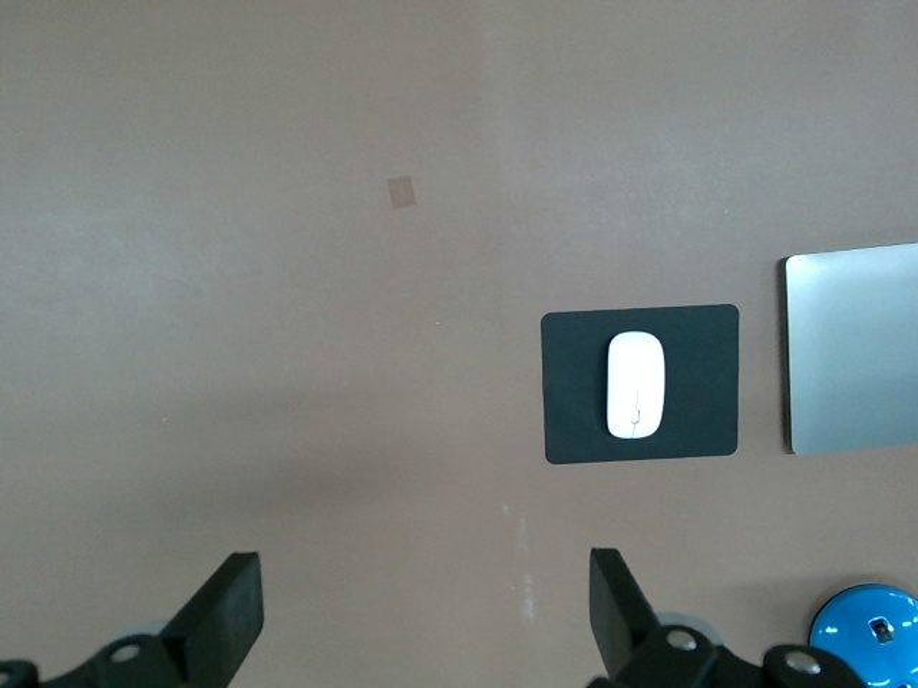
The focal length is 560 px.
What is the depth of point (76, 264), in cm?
56.7
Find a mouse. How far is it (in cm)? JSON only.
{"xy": [636, 387], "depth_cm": 57.0}
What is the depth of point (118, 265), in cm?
56.7
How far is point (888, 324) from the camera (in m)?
0.57
